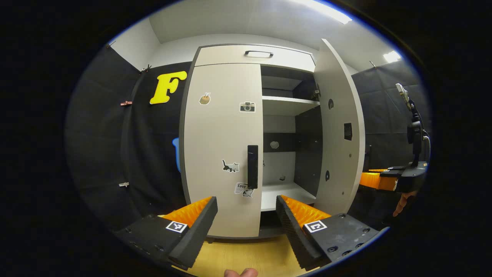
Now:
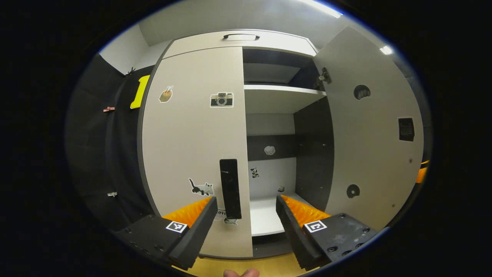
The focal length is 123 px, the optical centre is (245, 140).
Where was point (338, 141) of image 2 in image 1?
[325, 139]
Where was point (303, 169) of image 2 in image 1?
[301, 161]
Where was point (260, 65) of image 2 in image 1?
[272, 77]
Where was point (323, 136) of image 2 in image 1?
[315, 135]
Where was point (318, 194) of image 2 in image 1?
[311, 181]
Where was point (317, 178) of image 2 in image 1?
[311, 167]
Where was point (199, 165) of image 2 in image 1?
[230, 150]
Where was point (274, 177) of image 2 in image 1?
[277, 167]
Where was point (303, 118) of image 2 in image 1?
[302, 120]
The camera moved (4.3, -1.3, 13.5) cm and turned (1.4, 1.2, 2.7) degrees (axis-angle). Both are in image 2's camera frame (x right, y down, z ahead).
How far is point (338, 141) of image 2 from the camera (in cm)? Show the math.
Same point in image 1: (325, 139)
Lens distortion: too large to triangulate
Depth ≈ 26.0 cm
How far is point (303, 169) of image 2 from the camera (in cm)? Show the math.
Same point in image 1: (301, 161)
Lens distortion: too large to triangulate
Depth ≈ 47.7 cm
